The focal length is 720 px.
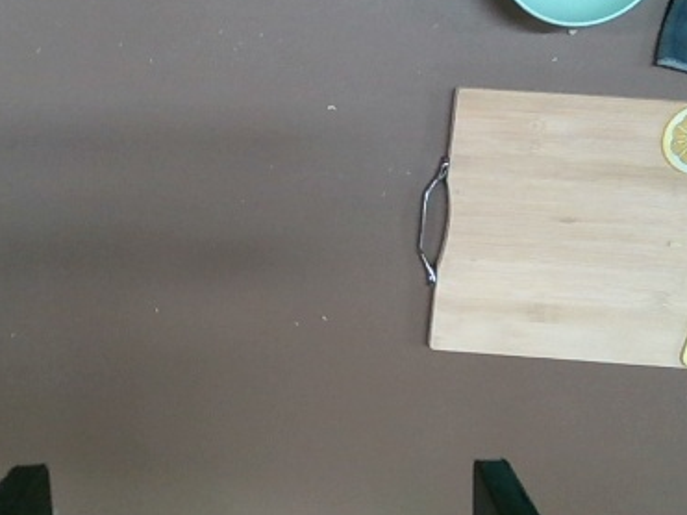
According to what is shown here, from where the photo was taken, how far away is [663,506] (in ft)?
2.39

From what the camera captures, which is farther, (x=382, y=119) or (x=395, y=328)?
(x=395, y=328)

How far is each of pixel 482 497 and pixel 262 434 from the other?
592 mm

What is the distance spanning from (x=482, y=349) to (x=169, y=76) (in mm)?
371

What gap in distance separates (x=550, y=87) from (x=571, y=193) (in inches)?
3.63

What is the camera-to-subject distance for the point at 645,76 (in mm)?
602

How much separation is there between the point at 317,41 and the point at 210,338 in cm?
29.2

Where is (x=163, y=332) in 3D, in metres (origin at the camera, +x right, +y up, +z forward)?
(-0.171, -0.071, 0.680)

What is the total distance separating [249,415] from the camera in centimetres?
70.6

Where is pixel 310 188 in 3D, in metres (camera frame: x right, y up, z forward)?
(-0.030, 0.062, 0.634)

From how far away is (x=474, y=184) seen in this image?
2.041ft

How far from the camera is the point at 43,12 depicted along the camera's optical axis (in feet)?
1.93

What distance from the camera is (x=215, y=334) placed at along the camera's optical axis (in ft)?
2.23

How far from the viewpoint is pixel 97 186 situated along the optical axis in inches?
25.03

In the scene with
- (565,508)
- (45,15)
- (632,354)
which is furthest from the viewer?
(565,508)

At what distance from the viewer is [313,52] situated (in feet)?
1.96

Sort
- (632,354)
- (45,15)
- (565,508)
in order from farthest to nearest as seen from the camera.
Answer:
(565,508) > (632,354) > (45,15)

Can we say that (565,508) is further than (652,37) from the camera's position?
Yes

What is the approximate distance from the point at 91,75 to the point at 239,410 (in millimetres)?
343

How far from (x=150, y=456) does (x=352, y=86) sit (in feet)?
1.37

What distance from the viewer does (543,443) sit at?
710mm

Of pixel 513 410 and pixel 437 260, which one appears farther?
pixel 513 410

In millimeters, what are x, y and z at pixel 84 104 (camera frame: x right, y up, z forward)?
(-228, 134, 613)
